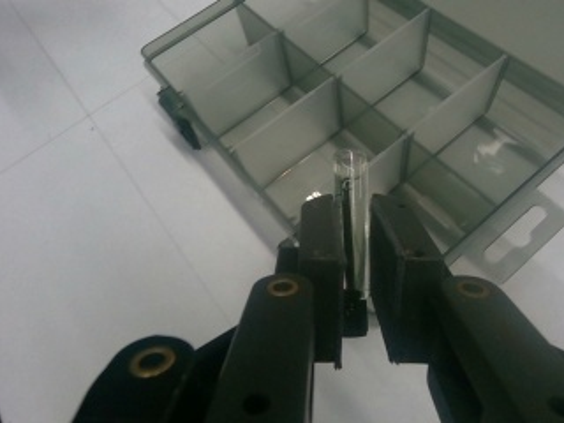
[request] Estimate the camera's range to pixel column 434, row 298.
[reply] 0.071 m
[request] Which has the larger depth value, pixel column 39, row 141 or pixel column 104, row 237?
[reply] pixel column 39, row 141
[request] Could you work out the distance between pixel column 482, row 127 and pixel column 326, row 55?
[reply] 0.105 m
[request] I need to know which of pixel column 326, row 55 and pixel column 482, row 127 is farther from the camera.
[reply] pixel column 326, row 55
